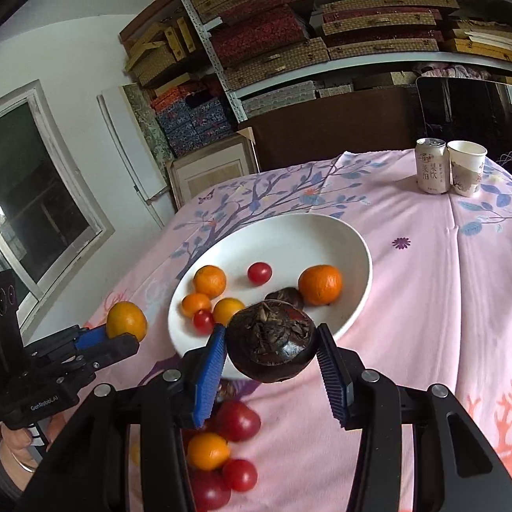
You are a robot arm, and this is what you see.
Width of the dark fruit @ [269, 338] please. 4.3cm.
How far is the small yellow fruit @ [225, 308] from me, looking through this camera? 25.6cm.
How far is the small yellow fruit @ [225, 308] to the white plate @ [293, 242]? 14.9cm.
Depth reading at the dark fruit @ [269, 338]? 10.3cm.
